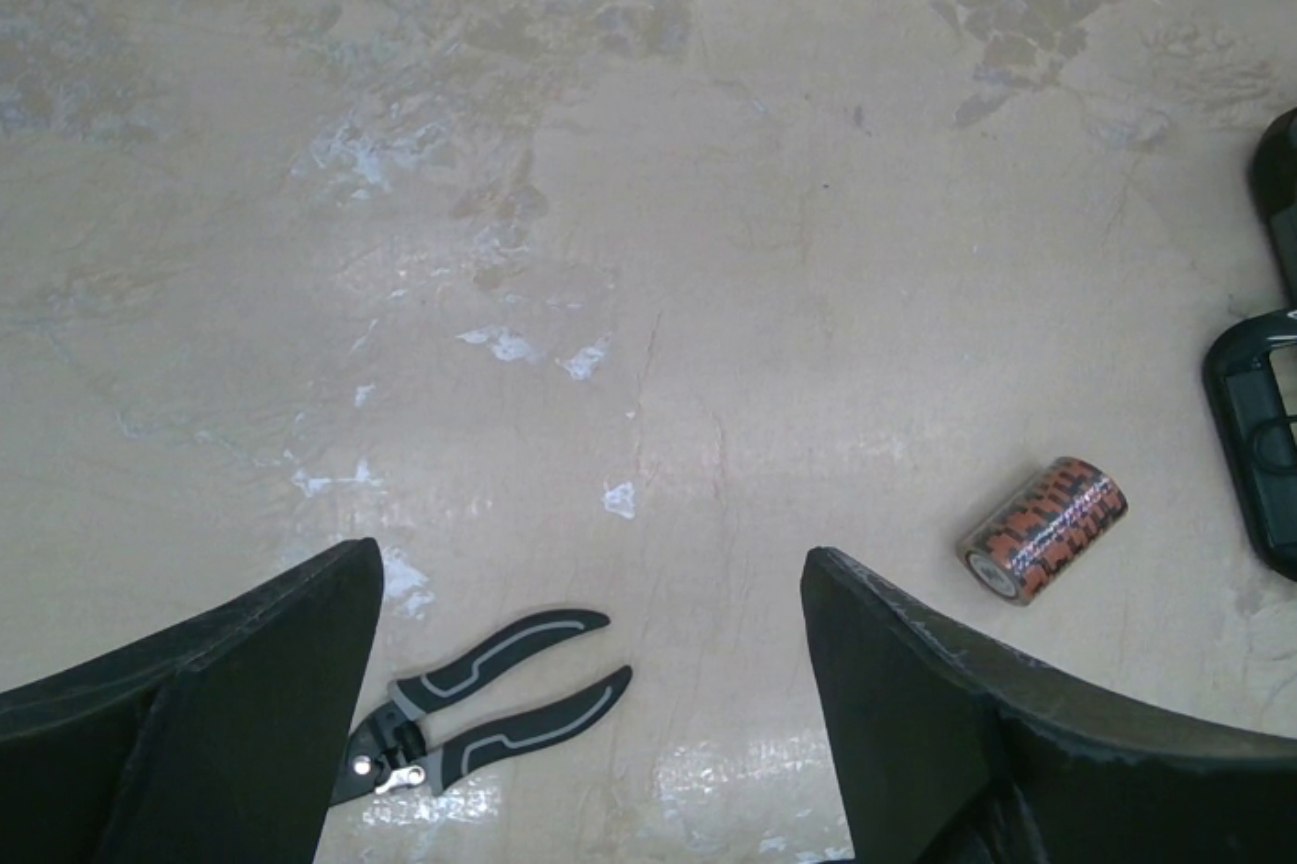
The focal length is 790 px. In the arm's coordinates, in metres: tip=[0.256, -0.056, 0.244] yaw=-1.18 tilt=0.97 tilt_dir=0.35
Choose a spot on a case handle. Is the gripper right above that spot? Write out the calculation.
Case handle: at (1283, 444)
Spot straight below the gripper: (580, 541)
Offset right in the image ≈ 0.348 m
Offset up in the image ≈ 0.050 m
Image right, in the arm's axes = (cos(yaw), sin(yaw)) = (cos(-1.18), sin(-1.18)) = (0.381, -0.925)
Image up, in the arm's axes = (-sin(yaw), cos(yaw)) = (0.925, 0.381)
Move = offset right × image right + offset up × image up = 0.348 × (0.381, -0.925) + 0.050 × (0.925, 0.381) = (0.179, -0.303) m
Goal = tip + move = (0.256, -0.056) + (0.179, -0.303) = (0.435, -0.359) m
Distance to move = √(0.179² + (-0.303)²) = 0.352 m
Lined up (within 0.02 m)? 0.352 ≥ 0.02, so no
